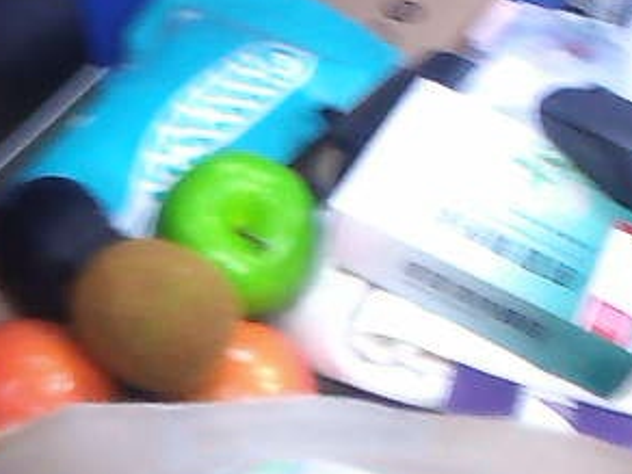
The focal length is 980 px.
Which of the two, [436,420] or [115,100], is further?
[115,100]

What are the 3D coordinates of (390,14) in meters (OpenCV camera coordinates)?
(0.052, -0.155, 0.675)

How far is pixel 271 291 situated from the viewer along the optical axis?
45.6 cm

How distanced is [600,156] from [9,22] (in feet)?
0.873

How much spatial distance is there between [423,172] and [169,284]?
0.422 feet

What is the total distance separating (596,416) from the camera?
1.400 feet

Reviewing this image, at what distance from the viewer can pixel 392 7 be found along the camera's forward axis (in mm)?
681

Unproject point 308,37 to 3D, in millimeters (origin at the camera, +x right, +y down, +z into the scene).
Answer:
(-5, -120, 589)

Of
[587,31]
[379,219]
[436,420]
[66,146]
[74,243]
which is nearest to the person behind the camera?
[436,420]

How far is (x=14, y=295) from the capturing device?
48.3 centimetres

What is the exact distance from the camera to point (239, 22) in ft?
1.973

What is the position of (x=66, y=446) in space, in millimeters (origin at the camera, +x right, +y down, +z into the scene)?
(-46, 39, 187)

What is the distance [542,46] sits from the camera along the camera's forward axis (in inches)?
24.63

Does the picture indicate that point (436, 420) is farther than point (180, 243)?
No

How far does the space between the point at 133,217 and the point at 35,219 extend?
0.151ft

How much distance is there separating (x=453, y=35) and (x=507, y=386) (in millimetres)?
305

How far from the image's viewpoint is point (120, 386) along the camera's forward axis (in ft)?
1.376

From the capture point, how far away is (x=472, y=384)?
1.419 ft

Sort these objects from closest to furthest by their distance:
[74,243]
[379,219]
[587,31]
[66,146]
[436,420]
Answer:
[436,420]
[379,219]
[74,243]
[66,146]
[587,31]

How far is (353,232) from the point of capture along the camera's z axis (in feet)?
1.445

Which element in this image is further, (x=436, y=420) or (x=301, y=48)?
(x=301, y=48)

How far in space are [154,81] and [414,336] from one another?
0.720ft

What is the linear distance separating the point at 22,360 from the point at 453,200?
194 millimetres
